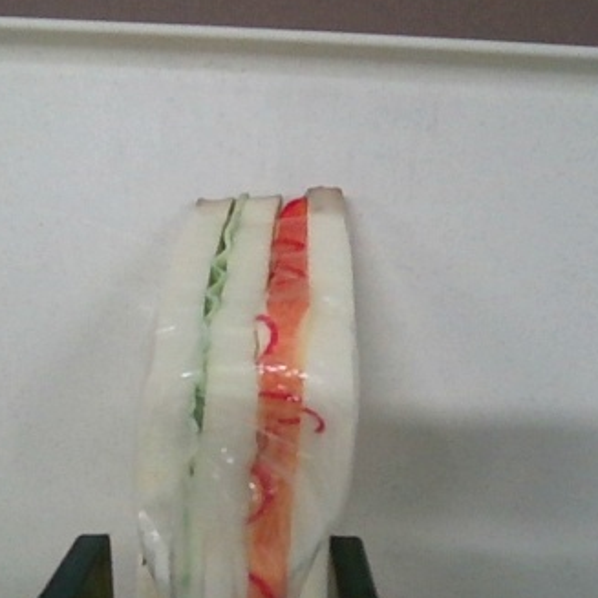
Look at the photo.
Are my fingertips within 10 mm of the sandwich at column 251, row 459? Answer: Nope
